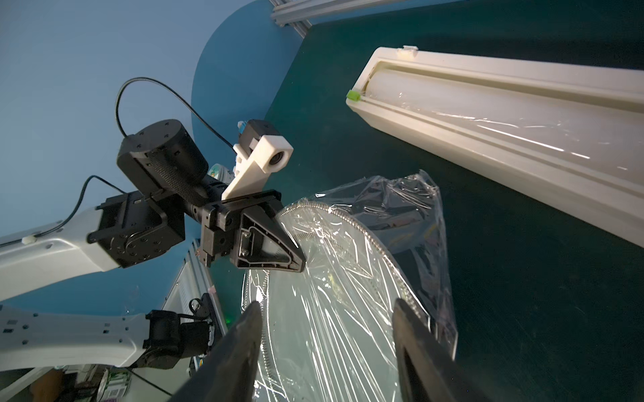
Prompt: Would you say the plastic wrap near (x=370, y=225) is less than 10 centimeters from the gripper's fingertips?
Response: Yes.

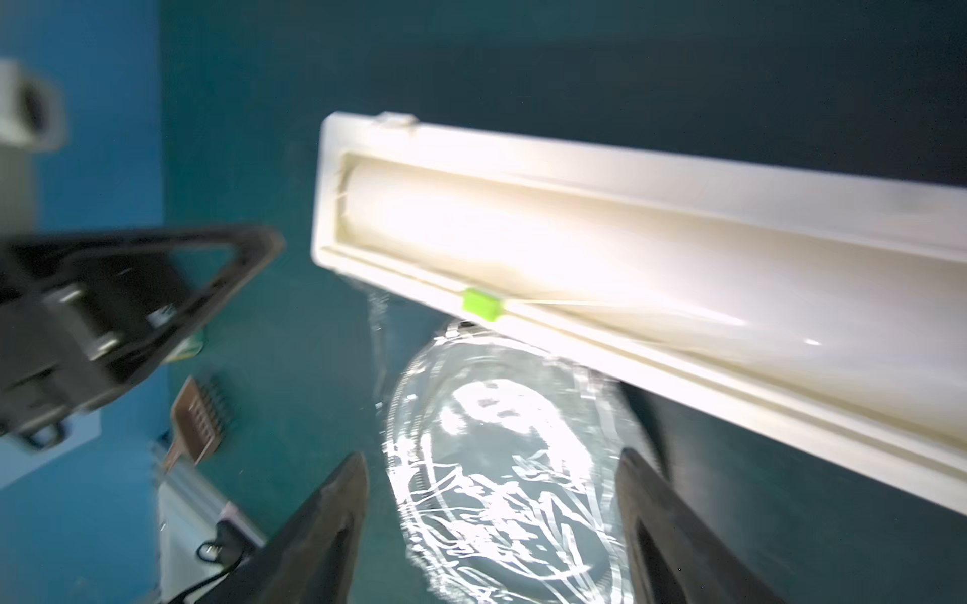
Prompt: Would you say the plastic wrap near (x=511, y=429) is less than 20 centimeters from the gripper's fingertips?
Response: Yes.

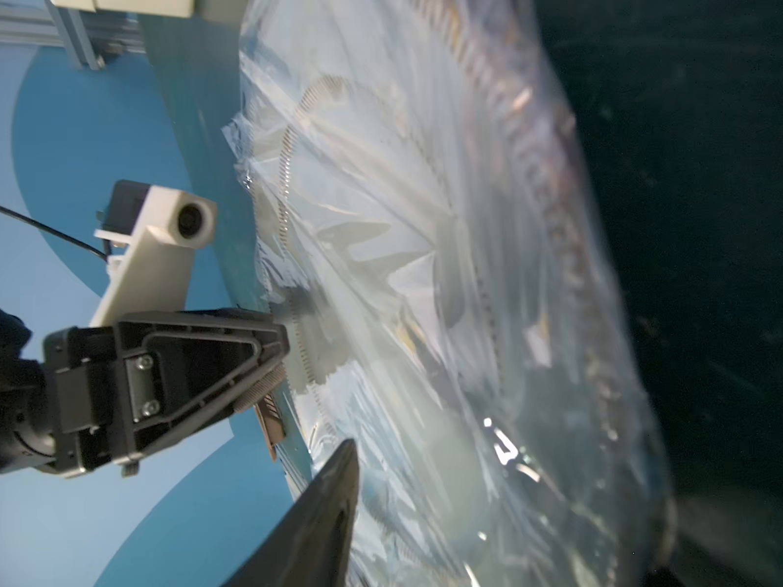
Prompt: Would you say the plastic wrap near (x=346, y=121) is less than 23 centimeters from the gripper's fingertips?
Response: Yes.

